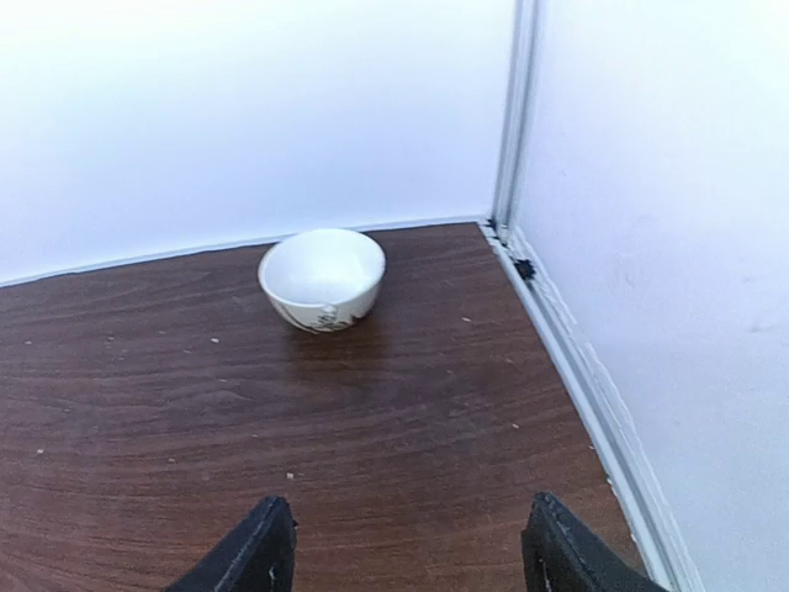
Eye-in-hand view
Along the gripper's pointing direction, the white bowl at (323, 279) lies ahead of the fingertips by 33.5 centimetres.
To center on the white bowl at (323, 279), the arm must translate left.
